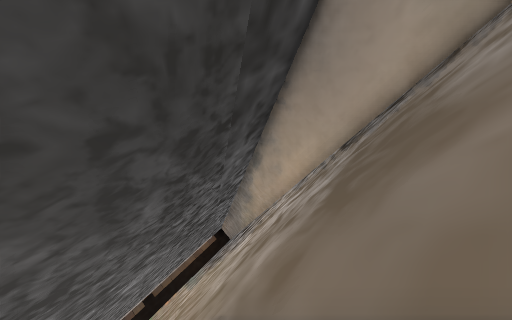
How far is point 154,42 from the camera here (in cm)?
12.6

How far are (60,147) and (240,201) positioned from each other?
82.1cm

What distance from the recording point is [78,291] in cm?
36.4

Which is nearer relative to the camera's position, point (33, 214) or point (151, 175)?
point (33, 214)

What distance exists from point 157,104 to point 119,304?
1113 mm

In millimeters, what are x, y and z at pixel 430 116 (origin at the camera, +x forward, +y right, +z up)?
(75, 71, 18)

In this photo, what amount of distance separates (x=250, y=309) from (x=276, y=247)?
4.2 centimetres

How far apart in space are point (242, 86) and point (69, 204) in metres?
0.225

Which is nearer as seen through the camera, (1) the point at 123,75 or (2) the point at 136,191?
(1) the point at 123,75

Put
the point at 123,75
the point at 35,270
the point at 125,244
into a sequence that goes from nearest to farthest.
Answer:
the point at 123,75 → the point at 35,270 → the point at 125,244

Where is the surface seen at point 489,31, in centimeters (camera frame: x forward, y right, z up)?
(11.9, 15.0, 8.3)

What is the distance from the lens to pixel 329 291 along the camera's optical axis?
3.7cm

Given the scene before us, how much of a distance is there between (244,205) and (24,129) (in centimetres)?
84.2

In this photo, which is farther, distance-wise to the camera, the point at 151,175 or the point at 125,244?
the point at 125,244

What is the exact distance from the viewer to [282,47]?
0.803 ft

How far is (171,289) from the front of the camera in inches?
63.86

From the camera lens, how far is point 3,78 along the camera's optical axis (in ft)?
0.293

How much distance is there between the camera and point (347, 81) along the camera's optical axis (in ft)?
0.834

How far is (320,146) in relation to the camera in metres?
0.353

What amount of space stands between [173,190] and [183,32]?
265 millimetres

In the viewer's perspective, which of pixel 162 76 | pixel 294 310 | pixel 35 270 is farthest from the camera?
pixel 35 270

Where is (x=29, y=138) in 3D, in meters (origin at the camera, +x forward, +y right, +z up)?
(0.115, -0.141, 0.013)

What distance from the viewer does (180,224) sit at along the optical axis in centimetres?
55.7
